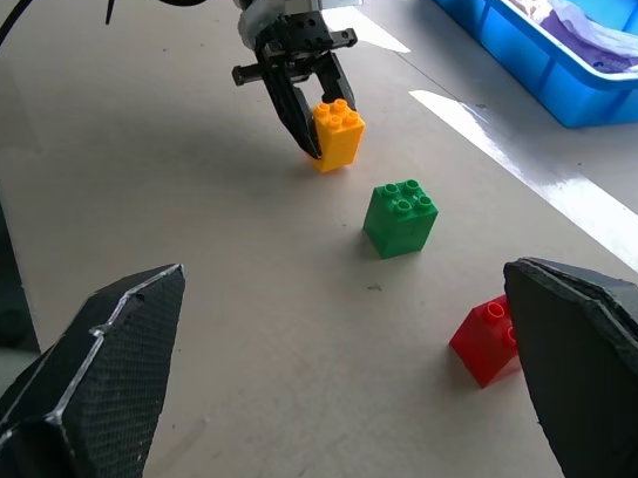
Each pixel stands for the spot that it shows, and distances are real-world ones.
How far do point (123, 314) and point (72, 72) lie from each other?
396 mm

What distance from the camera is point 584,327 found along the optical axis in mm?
72

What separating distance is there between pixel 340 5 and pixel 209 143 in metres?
0.137

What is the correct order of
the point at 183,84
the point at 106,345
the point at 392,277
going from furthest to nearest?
the point at 183,84, the point at 392,277, the point at 106,345

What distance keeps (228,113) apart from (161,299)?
314 millimetres

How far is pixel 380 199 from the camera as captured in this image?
0.944ft

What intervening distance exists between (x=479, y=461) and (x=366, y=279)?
113 mm

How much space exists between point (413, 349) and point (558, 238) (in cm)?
15.0

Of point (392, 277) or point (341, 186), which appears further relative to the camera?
point (341, 186)

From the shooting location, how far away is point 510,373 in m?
0.250

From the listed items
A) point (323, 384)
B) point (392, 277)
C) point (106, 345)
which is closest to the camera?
point (106, 345)

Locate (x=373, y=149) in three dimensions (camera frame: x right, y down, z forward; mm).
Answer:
(44, -72, 370)

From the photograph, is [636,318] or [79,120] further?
[79,120]

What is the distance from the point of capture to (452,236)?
1.045 feet

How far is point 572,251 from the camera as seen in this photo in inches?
12.64

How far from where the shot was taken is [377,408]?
233mm

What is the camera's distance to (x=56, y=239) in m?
0.276

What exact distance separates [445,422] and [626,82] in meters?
0.337

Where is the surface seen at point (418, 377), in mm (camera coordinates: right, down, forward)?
(52, 73, 246)

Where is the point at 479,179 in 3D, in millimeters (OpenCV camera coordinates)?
(125, -46, 364)

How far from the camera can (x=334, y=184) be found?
0.339m

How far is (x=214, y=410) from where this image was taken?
0.222m

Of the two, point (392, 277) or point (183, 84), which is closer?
point (392, 277)
